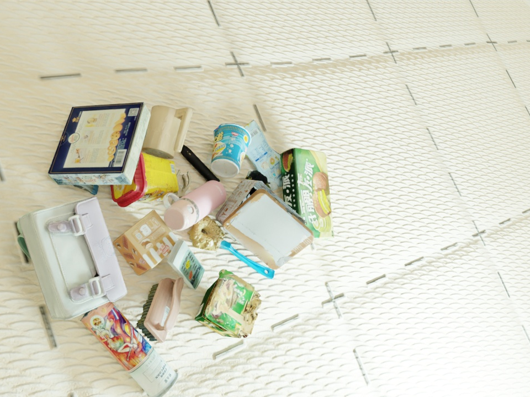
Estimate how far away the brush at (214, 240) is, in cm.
120.3
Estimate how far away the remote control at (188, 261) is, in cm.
109.3
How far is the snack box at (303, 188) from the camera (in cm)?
132.7
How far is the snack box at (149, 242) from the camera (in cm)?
108.1
